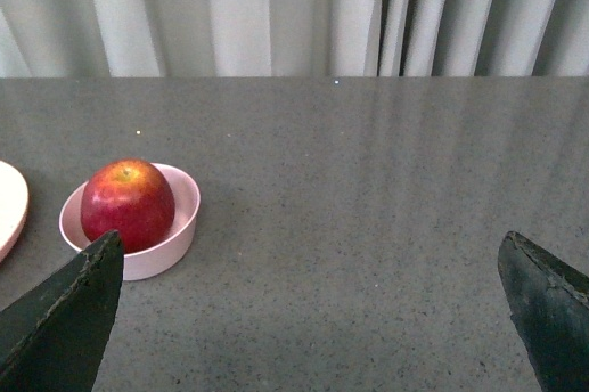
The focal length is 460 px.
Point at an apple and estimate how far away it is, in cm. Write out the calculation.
Pixel: (128, 198)
Opposite edges: (128, 158), (128, 252)
Apparent size = 252 − 158 = 94 px
Real size ≈ 7.9 cm
Distance from the camera = focal length × real size ÷ apparent size = 460 × 7.9 ÷ 94 = 38.7 cm
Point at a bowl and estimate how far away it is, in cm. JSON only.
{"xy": [148, 262], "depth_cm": 36.9}
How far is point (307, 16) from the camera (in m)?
0.670
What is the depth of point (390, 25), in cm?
66.5
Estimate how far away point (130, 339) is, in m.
0.335
